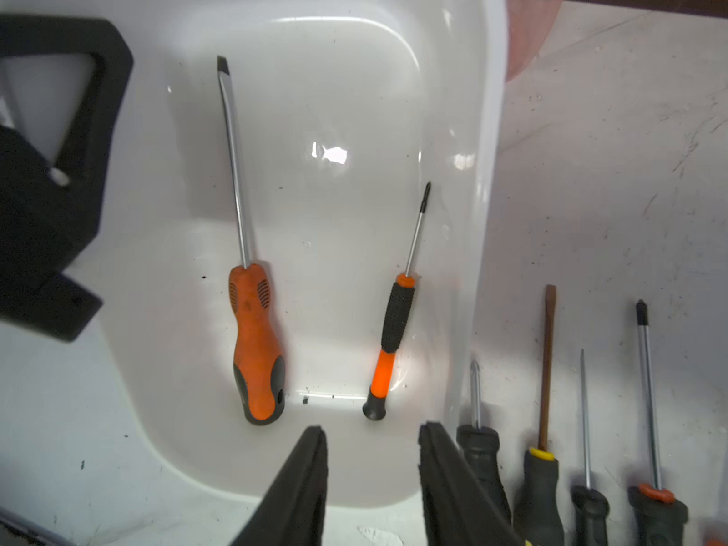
Input: Determine the distance from point (x=517, y=275) to point (x=228, y=425). Answer in inches. Tell me briefly.
Output: Straight line: 8 in.
Input: Report the depth value at point (x=228, y=425). Answer in inches. Tell me briefly.
Output: It's about 8 in away.
Input: please estimate depth for point (x=690, y=402)
Answer in inches. Tell me briefly.
Output: Maybe 7 in.
Input: how much behind point (x=18, y=83) is point (x=522, y=141)
Answer in inches. Tell me briefly.
Output: It's 5 in deeper.
Input: depth of point (x=189, y=387)
Answer in inches. Tell me briefly.
Output: Point (x=189, y=387) sits about 7 in away.
Input: Does point (x=517, y=275) lie farther from the camera than point (x=98, y=63)?
Output: yes
Input: Checking: how far is point (x=522, y=141) from point (x=189, y=387)? Answer in inches. Tell me briefly.
Output: They're about 11 in apart.
